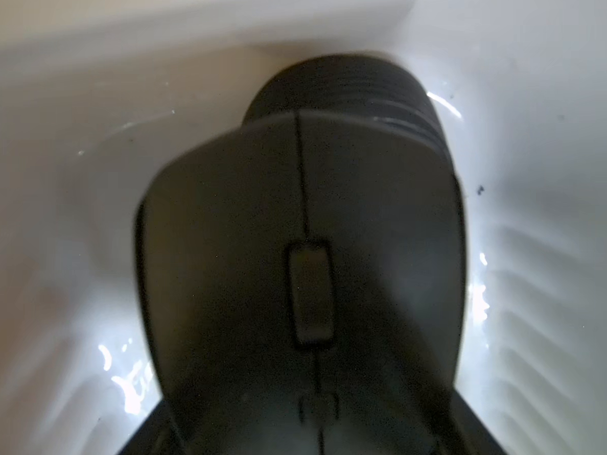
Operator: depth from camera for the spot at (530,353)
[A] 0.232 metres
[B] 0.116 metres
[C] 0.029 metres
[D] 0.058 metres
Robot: [B] 0.116 metres
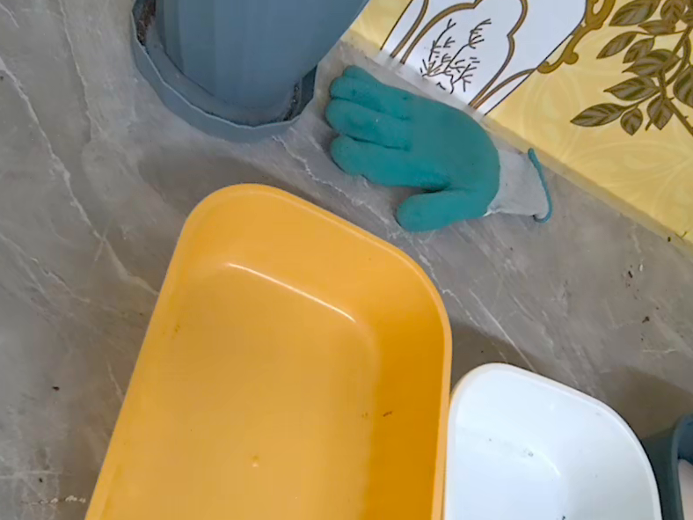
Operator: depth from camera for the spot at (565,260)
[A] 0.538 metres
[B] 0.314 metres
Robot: [A] 0.538 metres
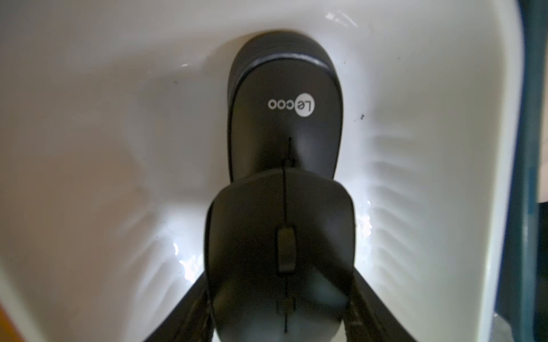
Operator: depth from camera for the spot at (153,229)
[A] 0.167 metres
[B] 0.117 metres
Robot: [B] 0.117 metres
